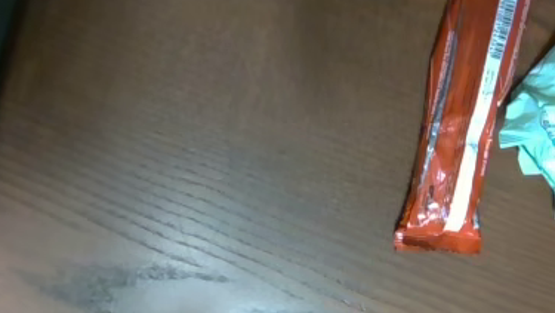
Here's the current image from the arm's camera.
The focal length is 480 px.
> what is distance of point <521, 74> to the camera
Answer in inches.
approx. 10.7 inches
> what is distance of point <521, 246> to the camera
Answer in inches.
approx. 11.1 inches
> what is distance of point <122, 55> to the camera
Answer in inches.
approx. 11.1 inches
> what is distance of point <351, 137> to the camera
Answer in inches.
approx. 11.0 inches
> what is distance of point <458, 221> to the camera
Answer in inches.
approx. 10.3 inches
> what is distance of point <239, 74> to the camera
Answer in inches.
approx. 11.0 inches
